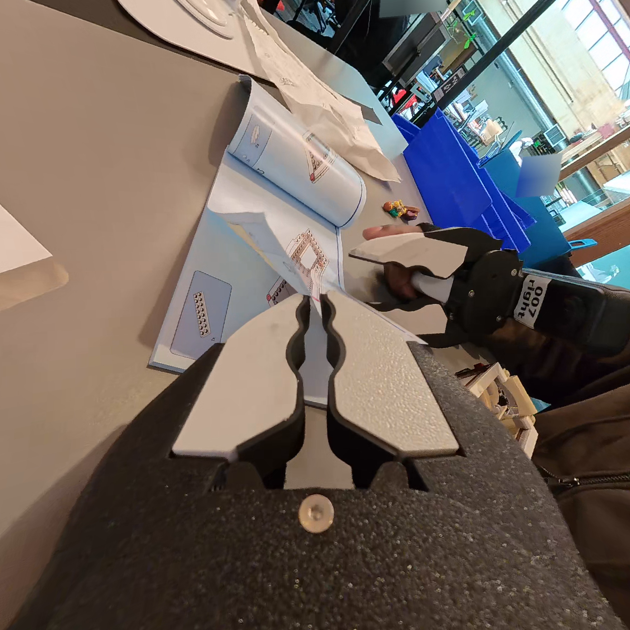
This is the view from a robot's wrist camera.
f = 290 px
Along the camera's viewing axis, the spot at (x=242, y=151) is 223 mm out.
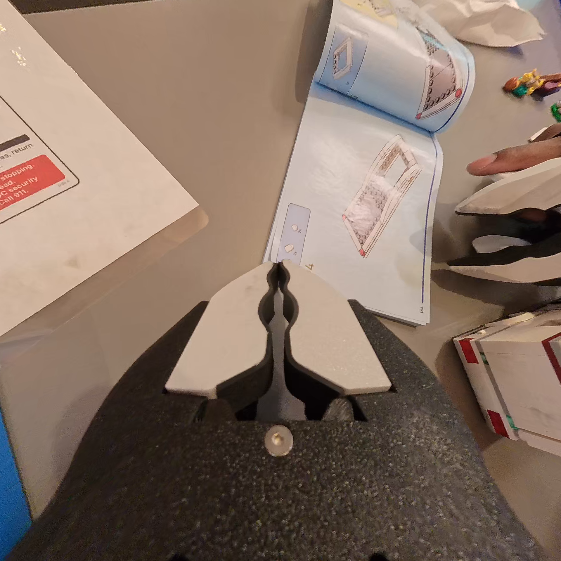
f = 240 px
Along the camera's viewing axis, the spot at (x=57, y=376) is 120 mm out.
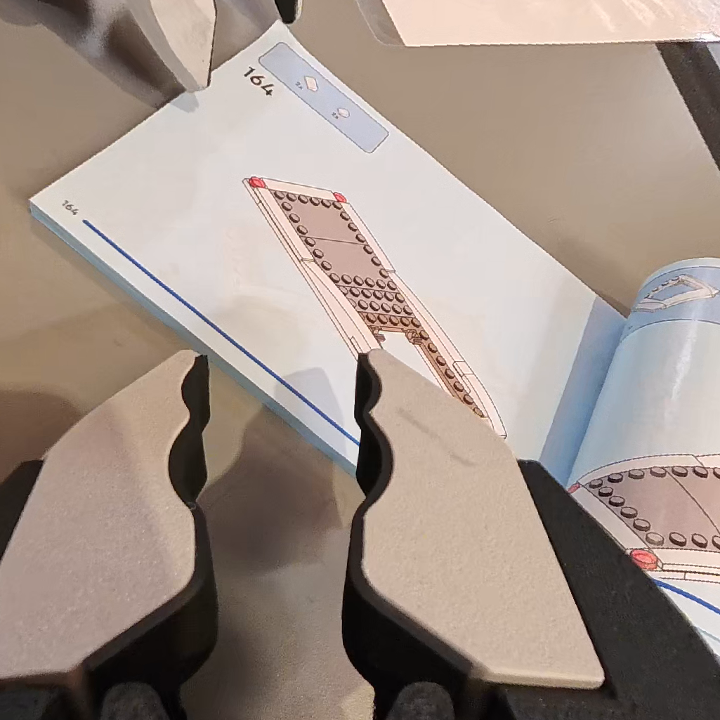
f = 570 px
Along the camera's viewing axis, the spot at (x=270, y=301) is 175 mm out.
